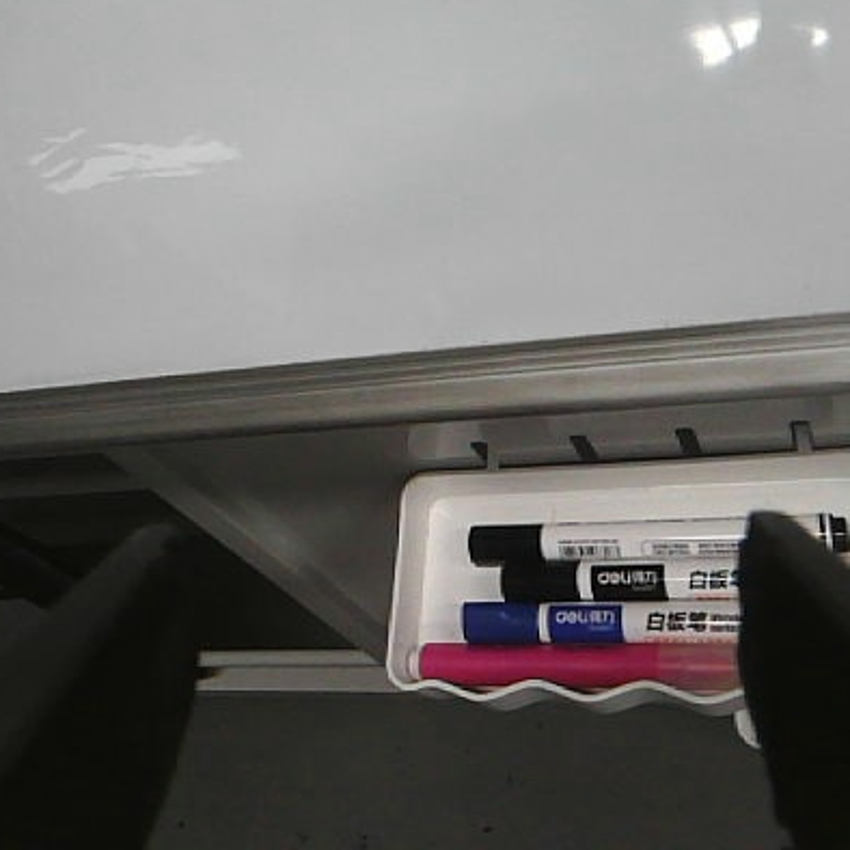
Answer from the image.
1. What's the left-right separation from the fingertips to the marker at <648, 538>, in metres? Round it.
0.07 metres to the right
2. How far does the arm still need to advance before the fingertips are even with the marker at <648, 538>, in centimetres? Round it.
25 centimetres
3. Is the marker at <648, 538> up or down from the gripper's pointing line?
down
